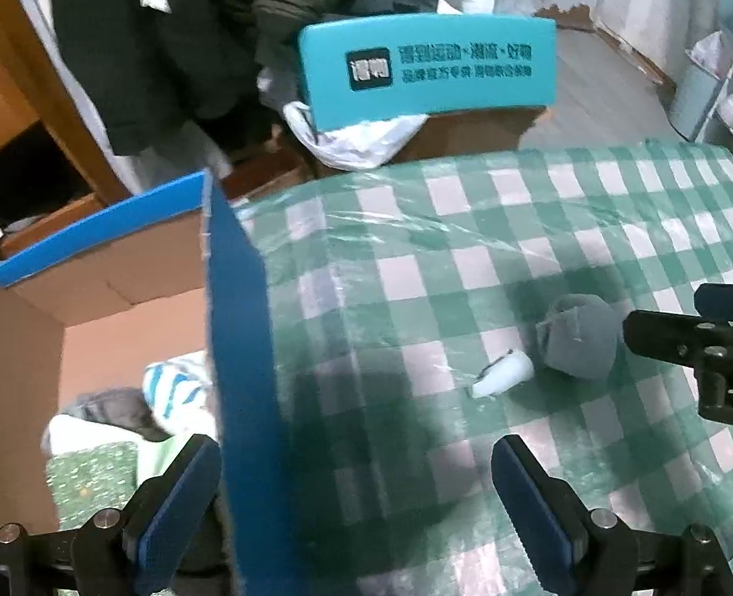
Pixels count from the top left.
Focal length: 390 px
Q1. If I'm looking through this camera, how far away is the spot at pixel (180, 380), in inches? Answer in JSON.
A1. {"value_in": 8.3}

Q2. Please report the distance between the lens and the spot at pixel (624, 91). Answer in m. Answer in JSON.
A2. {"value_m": 1.019}

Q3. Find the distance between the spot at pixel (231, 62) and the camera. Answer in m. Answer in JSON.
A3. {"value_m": 0.416}

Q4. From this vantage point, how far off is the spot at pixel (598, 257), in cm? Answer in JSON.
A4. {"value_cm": 28.9}

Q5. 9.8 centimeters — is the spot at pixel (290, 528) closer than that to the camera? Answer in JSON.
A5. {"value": false}

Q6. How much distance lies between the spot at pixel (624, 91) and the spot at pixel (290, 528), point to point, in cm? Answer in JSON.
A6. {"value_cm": 156.0}

